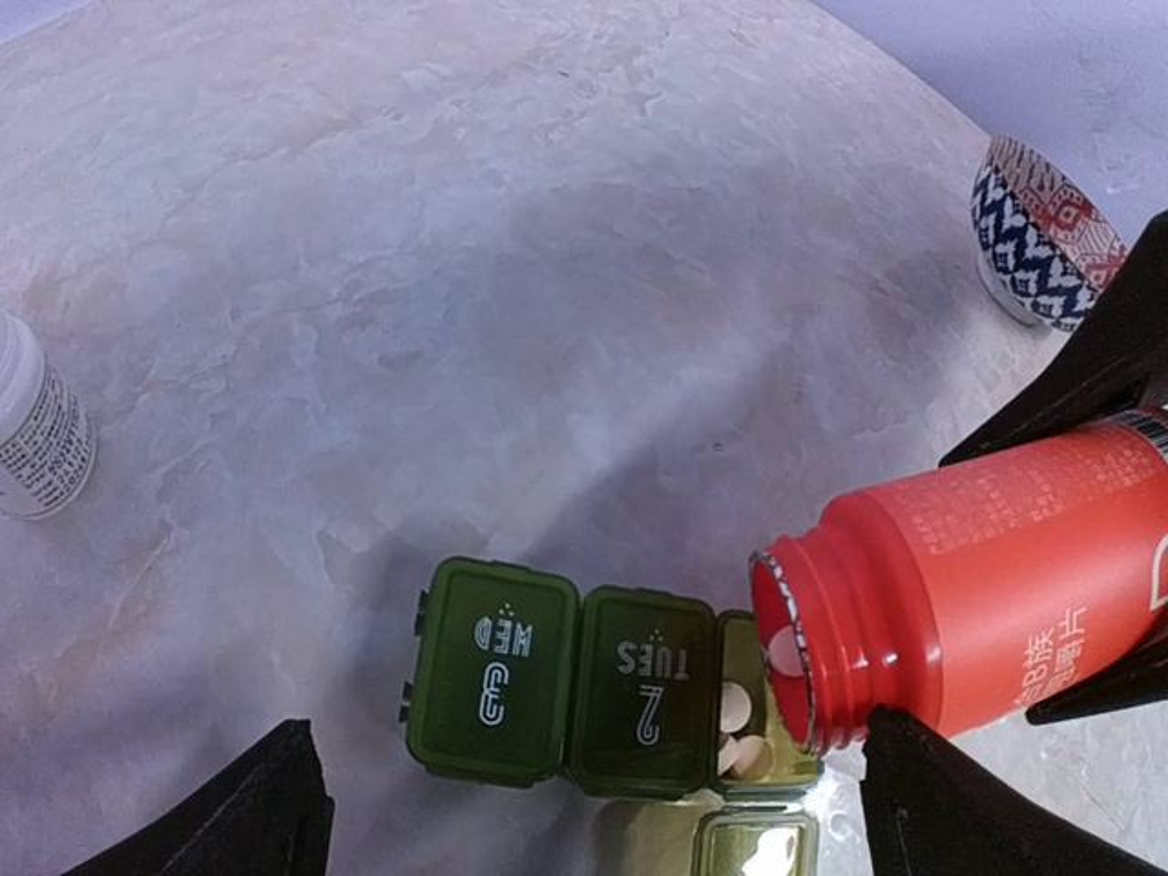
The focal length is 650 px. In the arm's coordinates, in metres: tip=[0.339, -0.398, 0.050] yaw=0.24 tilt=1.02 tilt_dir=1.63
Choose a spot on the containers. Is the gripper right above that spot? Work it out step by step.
Containers: pixel (570, 679)
Spot straight below the gripper: (570, 761)
Offset right in the image: about 0.000 m
Offset up in the image: about 0.016 m
Image right, in the arm's axes = (cos(yaw), sin(yaw)) = (cos(0.24), sin(0.24)) = (0.971, 0.238)
Image up, in the arm's axes = (-sin(yaw), cos(yaw)) = (-0.238, 0.971)
Move = offset right * image right + offset up * image up = 0.000 * (0.971, 0.238) + 0.016 * (-0.238, 0.971) = (-0.004, 0.016) m
New position = tip + move = (0.339, -0.398) + (-0.004, 0.016) = (0.335, -0.382) m
Distance to move = sqrt((-0.004)^2 + 0.016^2) = 0.016 m
Lined up (within 0.02 m)? 0.016 < 0.02, so yes
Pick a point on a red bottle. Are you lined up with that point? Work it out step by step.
Red bottle: pixel (995, 583)
Spot straight below the gripper: (570, 761)
Offset right in the image: about 0.055 m
Offset up in the image: about 0.018 m
Image right, in the arm's axes = (cos(yaw), sin(yaw)) = (cos(0.24), sin(0.24)) = (0.971, 0.238)
Image up, in the arm's axes = (-sin(yaw), cos(yaw)) = (-0.238, 0.971)
Move = offset right * image right + offset up * image up = 0.055 * (0.971, 0.238) + 0.018 * (-0.238, 0.971) = (0.049, 0.031) m
New position = tip + move = (0.339, -0.398) + (0.049, 0.031) = (0.388, -0.367) m
Distance to move = sqrt(0.049^2 + 0.031^2) = 0.058 m
Lined up (within 0.02 m)? 0.058 >= 0.02, so no
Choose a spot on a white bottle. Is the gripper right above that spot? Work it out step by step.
White bottle: pixel (35, 429)
Spot straight below the gripper: (570, 761)
Offset right in the image: about -0.117 m
Offset up in the image: about 0.050 m
Image right, in the arm's axes = (cos(yaw), sin(yaw)) = (cos(0.24), sin(0.24)) = (0.971, 0.238)
Image up, in the arm's axes = (-sin(yaw), cos(yaw)) = (-0.238, 0.971)
Move = offset right * image right + offset up * image up = -0.117 * (0.971, 0.238) + 0.050 * (-0.238, 0.971) = (-0.126, 0.021) m
New position = tip + move = (0.339, -0.398) + (-0.126, 0.021) = (0.213, -0.377) m
Distance to move = sqrt((-0.126)^2 + 0.021^2) = 0.128 m
Lined up (within 0.02 m)? 0.128 >= 0.02, so no
